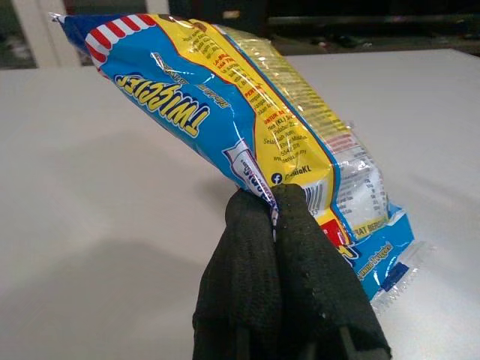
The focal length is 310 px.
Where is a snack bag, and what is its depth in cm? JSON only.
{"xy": [214, 84], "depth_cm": 10.5}
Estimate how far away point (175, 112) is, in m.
0.10
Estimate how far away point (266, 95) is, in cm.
11.8
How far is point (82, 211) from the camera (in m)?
0.24
